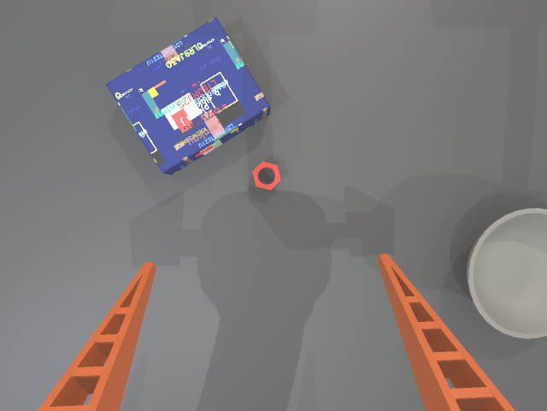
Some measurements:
Q: Estimate the real-world distance between the nut located at (270, 167) and the box located at (190, 98). Answer in cm.
A: 6.2 centimetres
Q: How far is the box located at (190, 98) from me, looking through this camera (cm)?
A: 18.1 centimetres
Q: Please tell me the depth of the bowl located at (512, 273) as seen from the camera. Answer in cm.
A: 21.3 centimetres
Q: Any idea how far the point at (411, 179) is from the bowl located at (512, 273) (cm)?
A: 9.3 centimetres
Q: Work out how far the point at (508, 279) is from the point at (247, 281). Answer in cm.
A: 17.6 centimetres
Q: Would you say the nut located at (270, 167) sits under 30 centimetres away from the camera? Answer yes or no.
A: yes
Q: From where this photo was taken, how far away is the point at (508, 279) (cm)?
A: 21.4 centimetres
Q: Need depth of the point at (533, 44) from the camera. Answer in cm.
A: 21.2 centimetres
